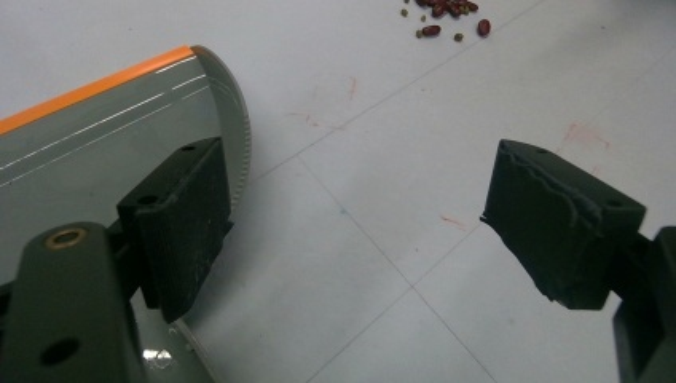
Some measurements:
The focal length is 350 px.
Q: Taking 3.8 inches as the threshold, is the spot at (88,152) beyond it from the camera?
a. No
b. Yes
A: b
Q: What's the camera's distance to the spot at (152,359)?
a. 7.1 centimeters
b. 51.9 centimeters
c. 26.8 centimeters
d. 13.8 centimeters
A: d
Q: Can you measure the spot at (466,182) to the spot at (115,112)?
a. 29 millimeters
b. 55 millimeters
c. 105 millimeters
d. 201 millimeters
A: d
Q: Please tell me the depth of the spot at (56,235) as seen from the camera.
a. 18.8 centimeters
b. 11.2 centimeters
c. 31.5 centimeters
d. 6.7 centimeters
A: d
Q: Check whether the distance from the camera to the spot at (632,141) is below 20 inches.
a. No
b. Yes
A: b
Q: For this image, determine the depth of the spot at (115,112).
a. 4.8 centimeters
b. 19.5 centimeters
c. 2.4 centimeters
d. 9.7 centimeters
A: b
